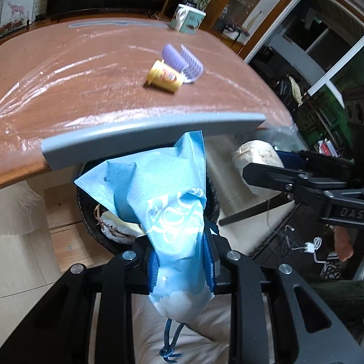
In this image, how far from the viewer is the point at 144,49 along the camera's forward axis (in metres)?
0.22

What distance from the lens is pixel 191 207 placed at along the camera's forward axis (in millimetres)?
91

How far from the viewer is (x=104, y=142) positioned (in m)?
0.13

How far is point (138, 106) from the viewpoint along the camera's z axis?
16.6cm

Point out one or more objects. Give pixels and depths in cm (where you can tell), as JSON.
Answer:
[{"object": "bin", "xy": [92, 221]}, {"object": "wrapper", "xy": [173, 218], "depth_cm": 8.4}]

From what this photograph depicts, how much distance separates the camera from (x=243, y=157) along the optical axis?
0.12 metres

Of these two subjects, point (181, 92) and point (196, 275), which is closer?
point (196, 275)

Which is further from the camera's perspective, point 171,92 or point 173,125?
point 171,92

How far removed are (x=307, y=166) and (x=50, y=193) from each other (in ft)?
1.89

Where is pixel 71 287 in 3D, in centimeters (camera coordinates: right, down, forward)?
(-4.3, 4.1, 4.8)

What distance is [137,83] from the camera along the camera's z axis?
18.1 cm

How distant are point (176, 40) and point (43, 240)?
35.69 inches

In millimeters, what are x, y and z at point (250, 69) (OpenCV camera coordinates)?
(194, -320, 384)

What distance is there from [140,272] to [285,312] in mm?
63

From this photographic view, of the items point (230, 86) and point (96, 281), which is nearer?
point (96, 281)

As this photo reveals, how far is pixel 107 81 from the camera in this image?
164mm

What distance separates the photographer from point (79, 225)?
394 mm

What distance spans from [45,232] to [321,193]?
0.91 metres
